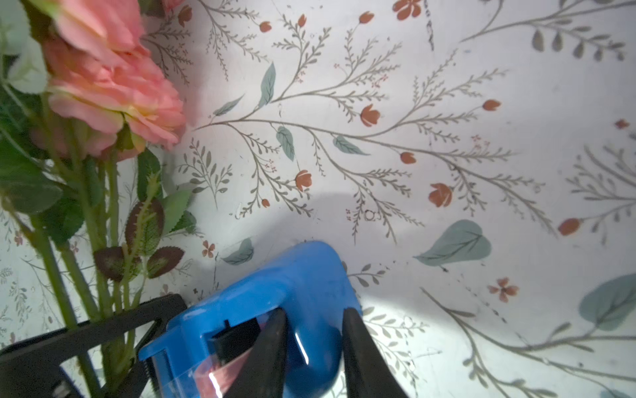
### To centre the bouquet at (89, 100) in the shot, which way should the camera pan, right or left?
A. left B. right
A

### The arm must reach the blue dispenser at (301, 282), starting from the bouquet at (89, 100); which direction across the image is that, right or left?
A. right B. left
A

